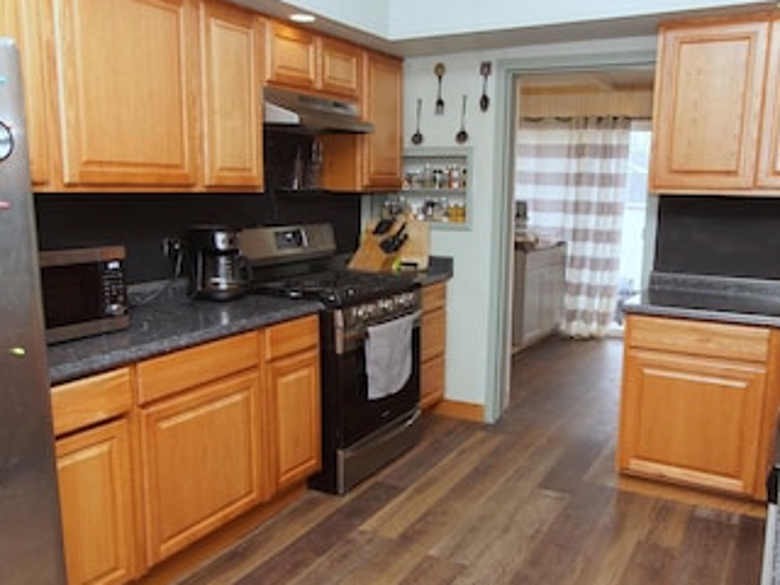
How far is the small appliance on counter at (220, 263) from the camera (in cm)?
280.7
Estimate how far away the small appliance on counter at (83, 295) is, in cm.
214.5
